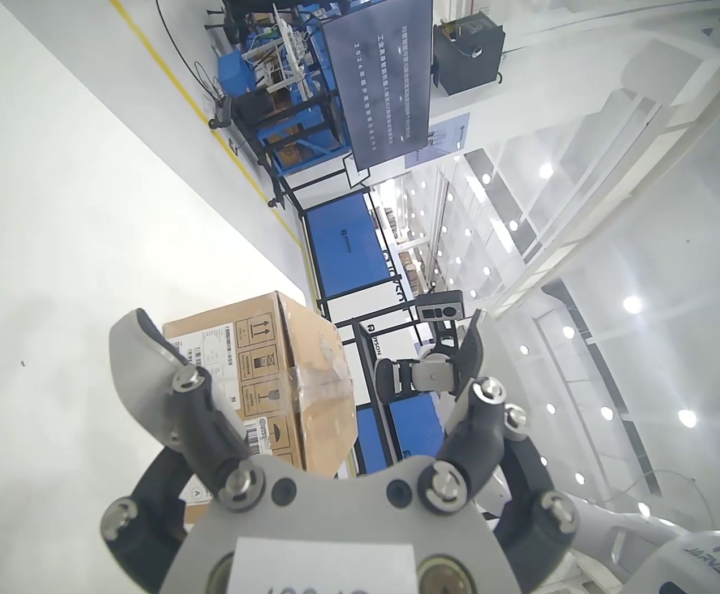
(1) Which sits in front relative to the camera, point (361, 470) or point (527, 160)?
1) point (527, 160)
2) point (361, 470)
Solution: 2
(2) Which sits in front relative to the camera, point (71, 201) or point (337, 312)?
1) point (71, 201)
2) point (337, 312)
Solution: 1
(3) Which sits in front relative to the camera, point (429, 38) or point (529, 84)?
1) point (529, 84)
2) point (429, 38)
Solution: 2
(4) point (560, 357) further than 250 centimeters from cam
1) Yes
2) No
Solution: 1
